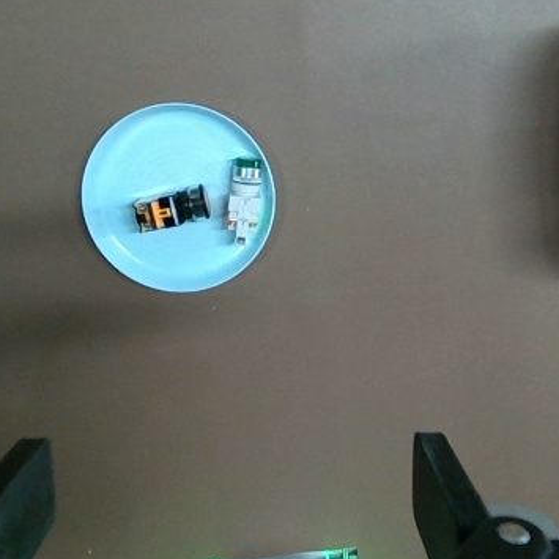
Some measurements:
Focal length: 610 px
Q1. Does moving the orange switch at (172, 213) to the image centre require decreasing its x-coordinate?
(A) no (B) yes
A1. (A) no

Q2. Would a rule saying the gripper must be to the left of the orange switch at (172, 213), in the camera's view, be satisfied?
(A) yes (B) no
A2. (B) no

